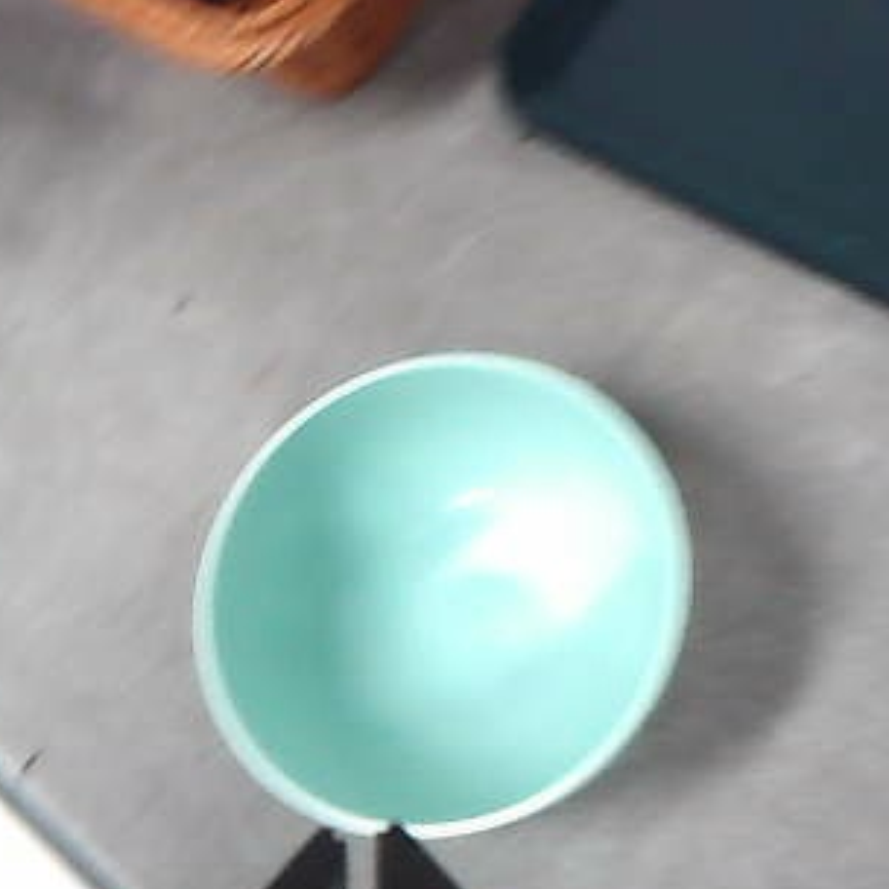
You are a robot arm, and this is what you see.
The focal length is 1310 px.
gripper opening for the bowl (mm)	120
